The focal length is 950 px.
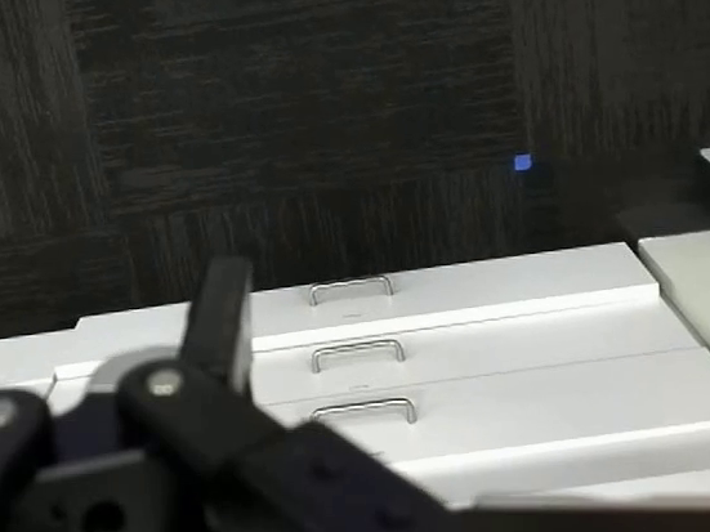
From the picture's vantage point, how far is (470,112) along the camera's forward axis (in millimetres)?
1362

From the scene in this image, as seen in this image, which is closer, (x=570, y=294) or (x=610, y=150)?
(x=570, y=294)

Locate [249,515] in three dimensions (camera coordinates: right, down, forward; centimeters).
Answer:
(-1.0, 2.4, 9.4)

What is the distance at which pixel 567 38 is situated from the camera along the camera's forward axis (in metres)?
1.327

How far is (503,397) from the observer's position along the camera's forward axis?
1.023m

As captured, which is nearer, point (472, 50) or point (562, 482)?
point (562, 482)

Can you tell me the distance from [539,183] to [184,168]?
52.5 centimetres

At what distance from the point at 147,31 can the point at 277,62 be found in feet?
0.613

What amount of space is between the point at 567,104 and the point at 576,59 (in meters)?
0.066

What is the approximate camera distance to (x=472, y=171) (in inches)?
55.00

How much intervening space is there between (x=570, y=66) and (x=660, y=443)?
62.1 centimetres

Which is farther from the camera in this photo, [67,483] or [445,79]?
[445,79]

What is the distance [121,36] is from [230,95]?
0.172m

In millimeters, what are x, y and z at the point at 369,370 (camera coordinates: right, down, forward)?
(16, 121, 1115)

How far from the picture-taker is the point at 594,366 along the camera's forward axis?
1060 mm

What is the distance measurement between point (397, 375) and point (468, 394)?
98 mm

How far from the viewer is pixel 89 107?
4.390 ft

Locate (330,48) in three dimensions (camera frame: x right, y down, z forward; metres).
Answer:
(-0.035, -0.308, 1.318)

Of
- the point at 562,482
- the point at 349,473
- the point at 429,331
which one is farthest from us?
the point at 429,331

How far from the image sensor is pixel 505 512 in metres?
0.097

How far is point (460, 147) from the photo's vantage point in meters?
1.382

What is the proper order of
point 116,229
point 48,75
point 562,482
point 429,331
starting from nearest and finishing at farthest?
point 562,482 → point 429,331 → point 48,75 → point 116,229

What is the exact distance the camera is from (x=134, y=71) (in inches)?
51.92
